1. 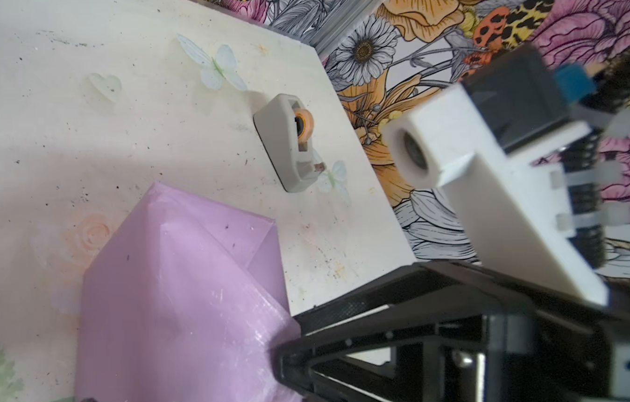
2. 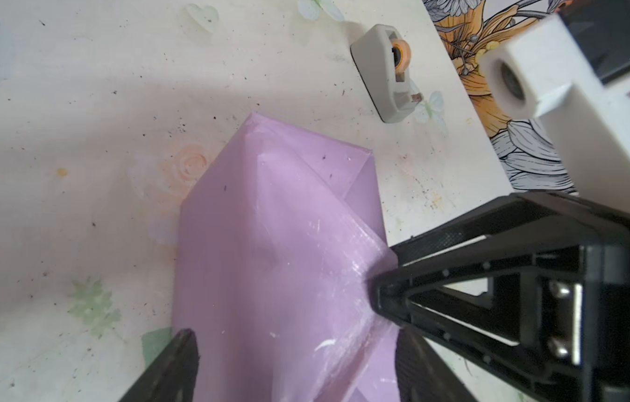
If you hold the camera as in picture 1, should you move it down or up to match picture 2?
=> down
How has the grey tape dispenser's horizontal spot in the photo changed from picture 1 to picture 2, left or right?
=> right
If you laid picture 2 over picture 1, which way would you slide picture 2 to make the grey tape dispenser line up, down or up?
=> down
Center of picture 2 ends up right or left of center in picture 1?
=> left
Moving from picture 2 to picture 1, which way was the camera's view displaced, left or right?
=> right
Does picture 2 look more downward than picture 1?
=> yes
